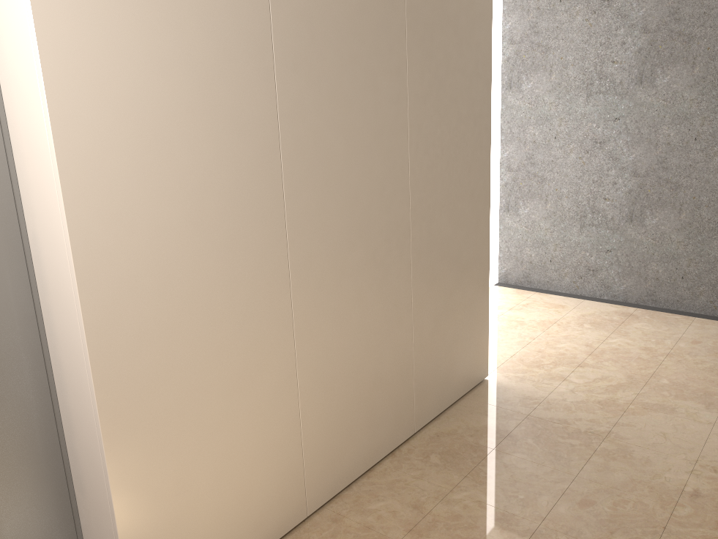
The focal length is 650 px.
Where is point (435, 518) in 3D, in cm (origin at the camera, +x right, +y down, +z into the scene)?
(31, 100, 262)

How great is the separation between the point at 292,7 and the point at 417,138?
912 millimetres

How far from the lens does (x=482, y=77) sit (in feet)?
10.9

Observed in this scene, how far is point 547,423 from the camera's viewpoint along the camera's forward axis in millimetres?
3308

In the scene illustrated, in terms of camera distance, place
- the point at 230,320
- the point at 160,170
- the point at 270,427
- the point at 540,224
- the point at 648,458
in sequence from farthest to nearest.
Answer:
the point at 540,224 > the point at 648,458 > the point at 270,427 > the point at 230,320 > the point at 160,170

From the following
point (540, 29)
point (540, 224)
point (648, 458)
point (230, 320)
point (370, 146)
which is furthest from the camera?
point (540, 224)

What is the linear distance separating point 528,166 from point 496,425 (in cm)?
265

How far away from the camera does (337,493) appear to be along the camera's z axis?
2.81m

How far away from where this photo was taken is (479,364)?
3.74 meters

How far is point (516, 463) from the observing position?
117 inches

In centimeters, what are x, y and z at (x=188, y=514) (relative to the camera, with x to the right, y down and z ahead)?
(-56, 81, 214)

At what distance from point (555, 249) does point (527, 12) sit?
6.11 ft

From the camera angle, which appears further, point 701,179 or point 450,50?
point 701,179

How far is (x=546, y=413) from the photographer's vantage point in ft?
11.2

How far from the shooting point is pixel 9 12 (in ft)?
5.25

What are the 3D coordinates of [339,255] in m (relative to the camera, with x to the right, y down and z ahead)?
(-0.08, -0.06, 2.59)

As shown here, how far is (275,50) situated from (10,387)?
1.32 meters

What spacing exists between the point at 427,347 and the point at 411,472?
615mm

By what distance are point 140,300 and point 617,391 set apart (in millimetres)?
2765

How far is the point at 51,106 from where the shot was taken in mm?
1607

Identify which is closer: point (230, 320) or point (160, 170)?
point (160, 170)

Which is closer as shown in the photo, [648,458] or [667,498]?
[667,498]

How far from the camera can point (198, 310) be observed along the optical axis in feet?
6.75
